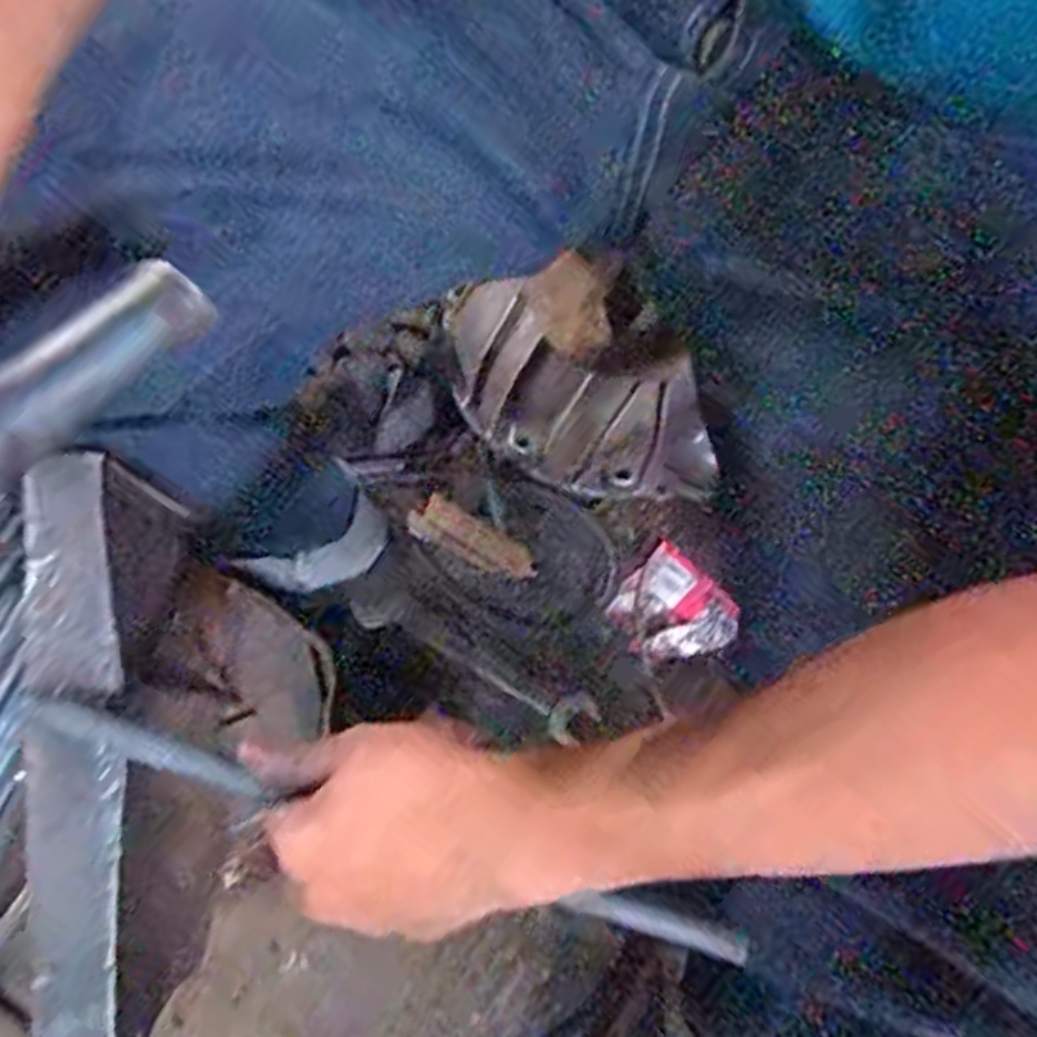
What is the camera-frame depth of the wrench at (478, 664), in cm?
78.3
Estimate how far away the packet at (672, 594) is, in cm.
80.8
